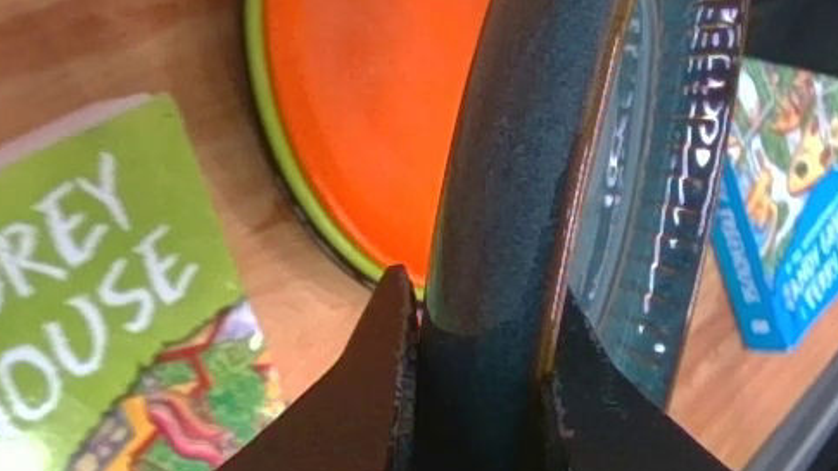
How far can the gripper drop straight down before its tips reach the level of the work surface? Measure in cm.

15.1 centimeters

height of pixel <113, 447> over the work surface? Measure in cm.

2.6 centimeters

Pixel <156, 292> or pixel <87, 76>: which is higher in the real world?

pixel <156, 292>

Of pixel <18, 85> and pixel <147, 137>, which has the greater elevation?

pixel <147, 137>

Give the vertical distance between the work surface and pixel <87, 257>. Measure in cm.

2.9 centimeters

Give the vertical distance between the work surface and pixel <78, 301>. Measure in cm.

2.8 centimeters

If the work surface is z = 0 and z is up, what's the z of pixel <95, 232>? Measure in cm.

2.9 centimeters

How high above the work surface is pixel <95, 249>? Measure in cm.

2.9 centimeters

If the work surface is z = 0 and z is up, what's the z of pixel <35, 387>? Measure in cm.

2.7 centimeters

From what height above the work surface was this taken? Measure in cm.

25.1 centimeters

